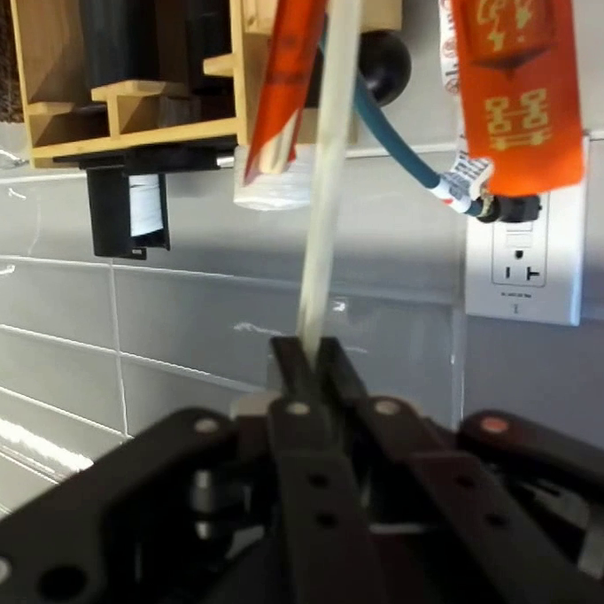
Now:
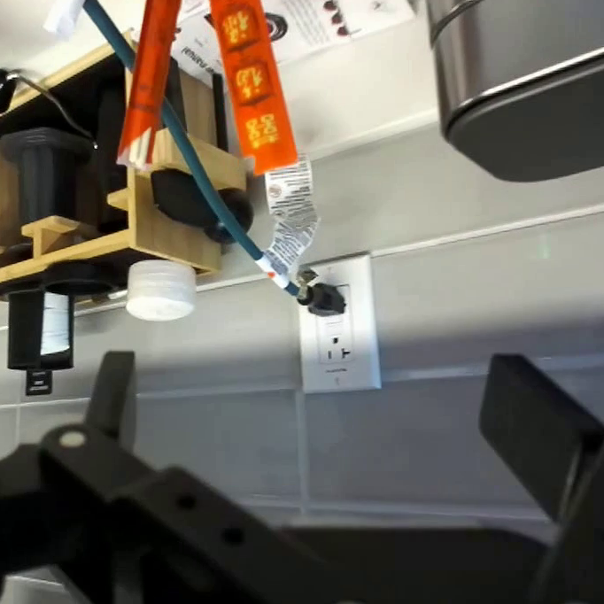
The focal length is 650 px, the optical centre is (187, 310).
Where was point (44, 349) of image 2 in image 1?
[135, 230]
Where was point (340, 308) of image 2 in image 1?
[532, 216]
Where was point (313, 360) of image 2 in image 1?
[484, 275]
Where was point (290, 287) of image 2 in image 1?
[471, 209]
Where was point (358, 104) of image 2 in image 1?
out of view
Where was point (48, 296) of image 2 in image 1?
[133, 176]
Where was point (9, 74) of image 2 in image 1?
out of view
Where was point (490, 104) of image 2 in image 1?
out of view
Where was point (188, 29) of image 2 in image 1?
out of view
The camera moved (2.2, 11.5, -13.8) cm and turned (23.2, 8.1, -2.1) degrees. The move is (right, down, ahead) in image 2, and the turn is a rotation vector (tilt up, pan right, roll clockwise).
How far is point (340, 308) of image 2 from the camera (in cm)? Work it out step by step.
In image 1: (532, 216)
Lens distortion: small
Without the rotation = (532, 216) rotated by (-23.2, -8.1, 2.1) degrees = (427, 493)
Shift in y = 493 - 308 = 185 px
Pixels from centre = 493 - 310 = 183 px
Depth = (focal length * move down - pixels from centre * move ahead) / shift = (650 * 11.5 - 183 * (-13.8)) / 185 = (7475 - (-2525.4)) / 185 = 10000.4 / 185 = 54.1 cm
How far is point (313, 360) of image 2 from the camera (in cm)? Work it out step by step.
In image 1: (484, 275)
Lens distortion: small
Without the rotation = (484, 275) rotated by (-23.2, -8.1, 2.1) degrees = (389, 553)
Shift in y = 553 - 360 = 193 px
Pixels from centre = 553 - 310 = 243 px
Depth = (focal length * move down - pixels from centre * move ahead) / shift = (650 * 11.5 - 243 * (-13.8)) / 193 = (7475 - (-3353.4)) / 193 = 10828.4 / 193 = 56.1 cm
